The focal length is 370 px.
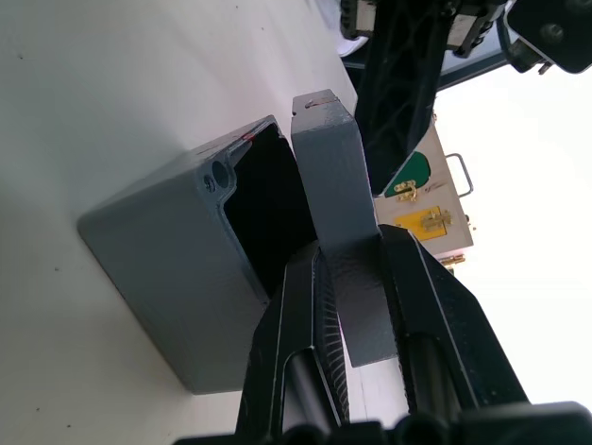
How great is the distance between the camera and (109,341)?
0.104 meters

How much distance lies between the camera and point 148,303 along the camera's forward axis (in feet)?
0.357

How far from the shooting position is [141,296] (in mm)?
108

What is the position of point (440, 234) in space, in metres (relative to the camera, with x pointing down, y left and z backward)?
(0.016, -0.190, -0.487)

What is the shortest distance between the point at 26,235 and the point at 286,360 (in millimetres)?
72

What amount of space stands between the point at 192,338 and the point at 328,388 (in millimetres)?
61

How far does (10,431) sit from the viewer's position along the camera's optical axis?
8.0cm

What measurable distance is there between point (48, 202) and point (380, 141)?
0.335 ft

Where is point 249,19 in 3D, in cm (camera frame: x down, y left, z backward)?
(-14.8, 3.3, -27.0)

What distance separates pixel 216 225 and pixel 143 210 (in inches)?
0.81

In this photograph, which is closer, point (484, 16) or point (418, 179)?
point (484, 16)

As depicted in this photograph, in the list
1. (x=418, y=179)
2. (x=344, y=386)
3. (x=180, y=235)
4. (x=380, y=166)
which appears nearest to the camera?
(x=344, y=386)

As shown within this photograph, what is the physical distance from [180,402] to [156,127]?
0.333ft

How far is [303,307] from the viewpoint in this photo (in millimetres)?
71

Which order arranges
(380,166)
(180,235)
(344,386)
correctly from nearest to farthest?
(344,386) → (180,235) → (380,166)

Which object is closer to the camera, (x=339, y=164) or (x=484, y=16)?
(x=339, y=164)

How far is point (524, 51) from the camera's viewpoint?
16.0cm

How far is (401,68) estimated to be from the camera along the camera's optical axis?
12.9cm

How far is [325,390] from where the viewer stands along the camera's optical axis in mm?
64

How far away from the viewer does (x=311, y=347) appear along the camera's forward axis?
6.3 cm

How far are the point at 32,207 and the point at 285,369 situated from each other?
77mm

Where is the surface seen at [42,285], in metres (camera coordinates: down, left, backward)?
(0.015, 0.062, -0.091)

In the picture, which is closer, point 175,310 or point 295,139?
point 295,139
